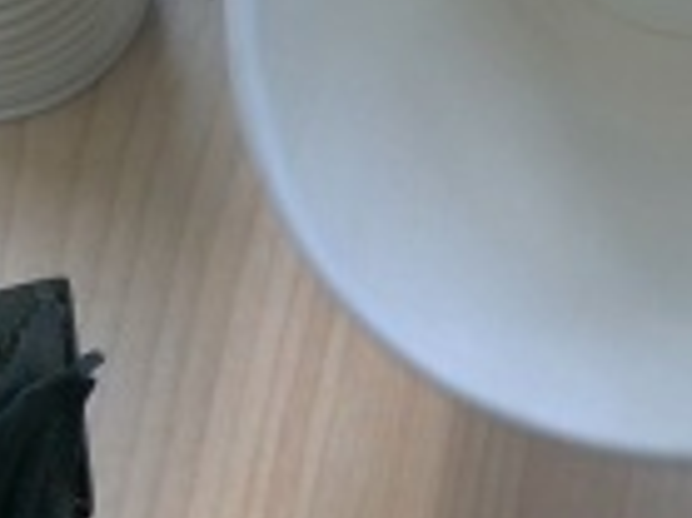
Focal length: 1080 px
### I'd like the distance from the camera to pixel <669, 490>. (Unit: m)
0.219 m.

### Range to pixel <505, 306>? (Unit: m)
0.099 m.

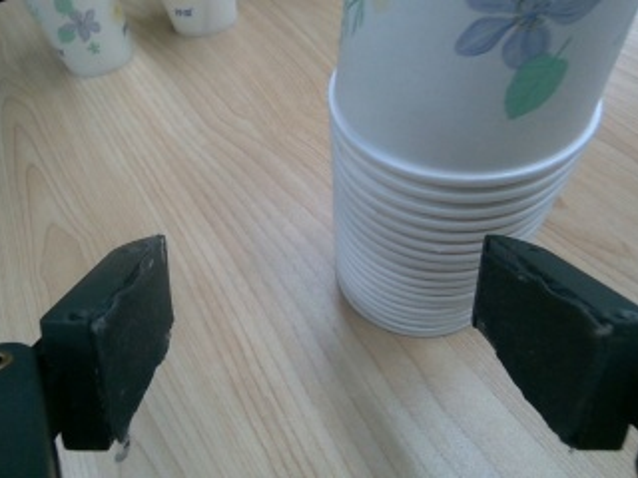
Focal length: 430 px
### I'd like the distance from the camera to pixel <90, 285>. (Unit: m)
0.073 m.

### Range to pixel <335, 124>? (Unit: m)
0.124 m.

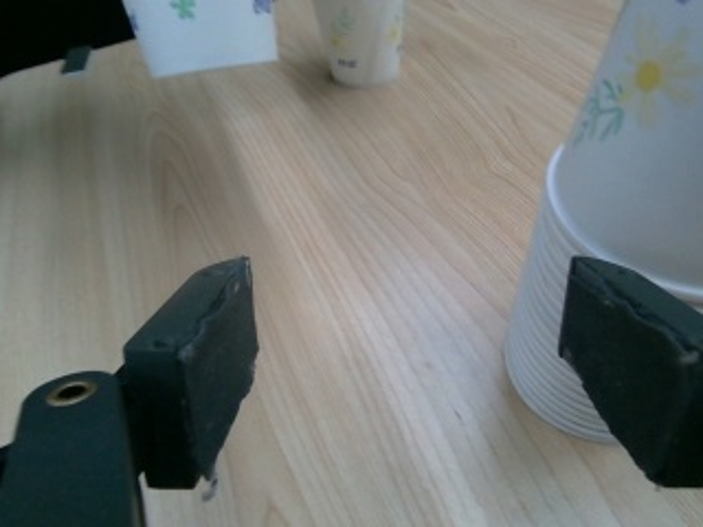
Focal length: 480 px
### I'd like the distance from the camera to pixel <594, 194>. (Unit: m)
0.113 m.

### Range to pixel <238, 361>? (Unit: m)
0.084 m.

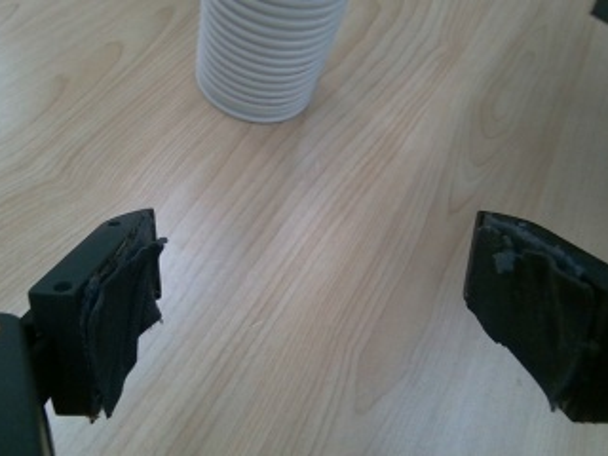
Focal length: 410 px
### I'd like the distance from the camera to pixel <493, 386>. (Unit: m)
0.202 m.

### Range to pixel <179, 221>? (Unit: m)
0.198 m.

